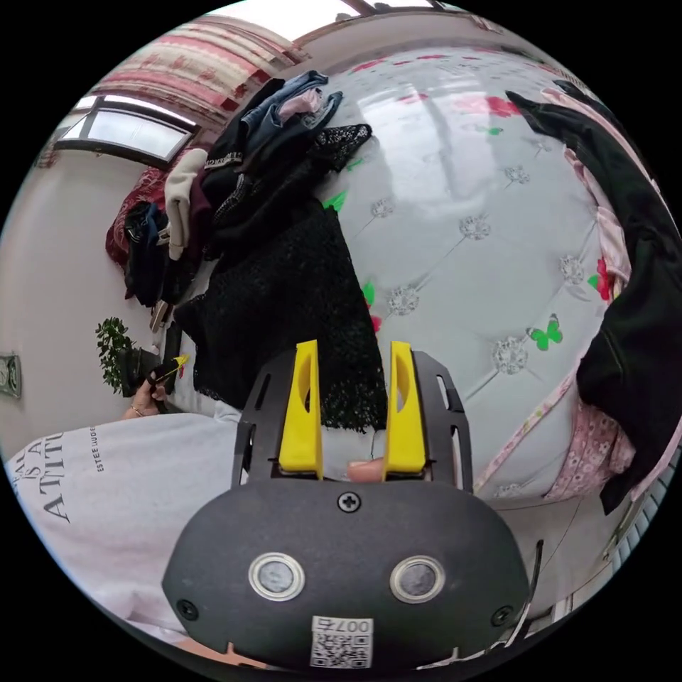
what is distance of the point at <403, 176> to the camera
The depth is 8.9 inches.
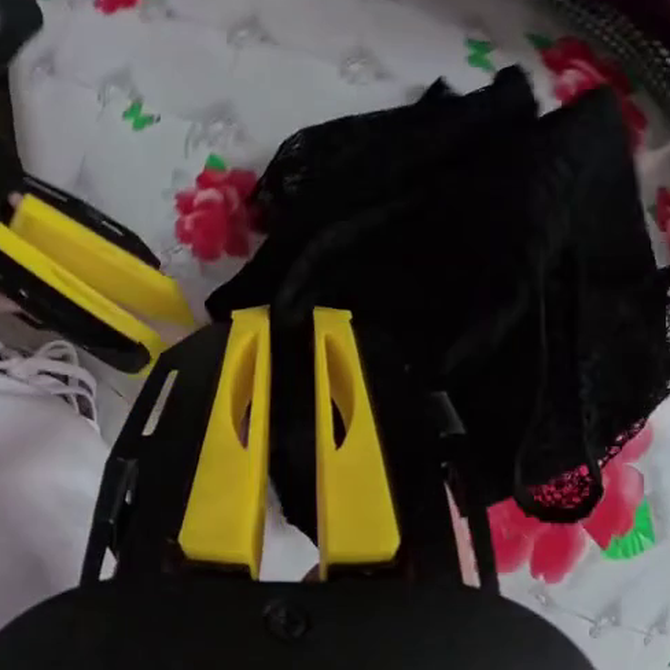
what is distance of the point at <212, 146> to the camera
The depth is 10.5 inches.
